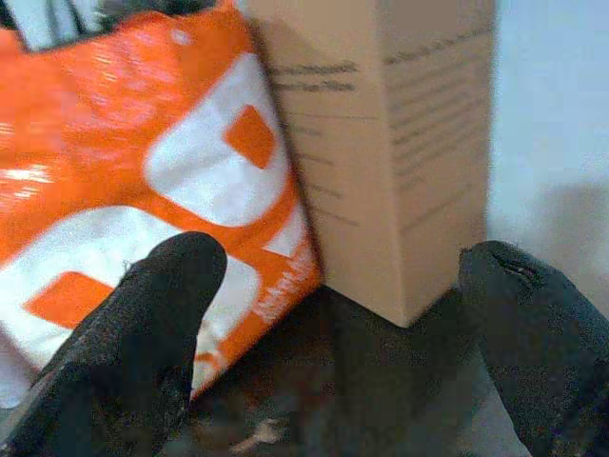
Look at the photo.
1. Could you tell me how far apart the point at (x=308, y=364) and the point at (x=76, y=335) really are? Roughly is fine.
about 39cm
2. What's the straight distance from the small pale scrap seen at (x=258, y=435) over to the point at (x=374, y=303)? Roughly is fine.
about 18cm
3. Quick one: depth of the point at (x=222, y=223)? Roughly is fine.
about 37cm
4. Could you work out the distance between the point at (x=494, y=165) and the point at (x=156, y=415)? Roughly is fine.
about 45cm
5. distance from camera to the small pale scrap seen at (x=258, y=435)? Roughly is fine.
about 37cm
